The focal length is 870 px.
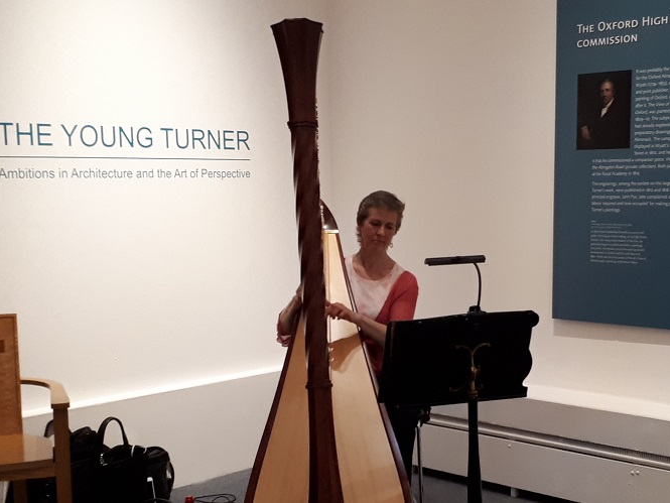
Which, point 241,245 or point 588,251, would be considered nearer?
point 588,251

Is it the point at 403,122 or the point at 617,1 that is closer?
the point at 617,1

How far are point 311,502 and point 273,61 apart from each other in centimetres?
293

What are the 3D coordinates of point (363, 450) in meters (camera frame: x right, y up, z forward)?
(0.07, -0.49, 2.15)

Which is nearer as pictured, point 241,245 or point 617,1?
point 617,1

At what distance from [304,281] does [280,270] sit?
273 cm

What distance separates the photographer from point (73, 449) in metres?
3.41

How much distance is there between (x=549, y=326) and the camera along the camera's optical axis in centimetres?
386

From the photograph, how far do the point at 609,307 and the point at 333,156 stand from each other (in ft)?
5.83

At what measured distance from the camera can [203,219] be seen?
4.16m

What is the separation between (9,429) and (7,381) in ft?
0.58

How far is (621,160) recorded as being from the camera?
352 centimetres

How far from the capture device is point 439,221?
167 inches

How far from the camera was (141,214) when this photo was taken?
394cm

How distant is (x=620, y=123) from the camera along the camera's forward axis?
351 centimetres

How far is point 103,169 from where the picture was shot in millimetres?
3793

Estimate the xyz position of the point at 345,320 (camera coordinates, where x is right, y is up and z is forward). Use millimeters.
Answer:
(31, -199, 2534)

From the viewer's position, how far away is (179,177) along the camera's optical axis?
13.3ft

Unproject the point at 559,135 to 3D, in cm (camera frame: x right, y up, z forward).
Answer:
(98, 51, 372)

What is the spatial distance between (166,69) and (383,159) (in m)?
1.16

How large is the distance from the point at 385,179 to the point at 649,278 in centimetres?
150
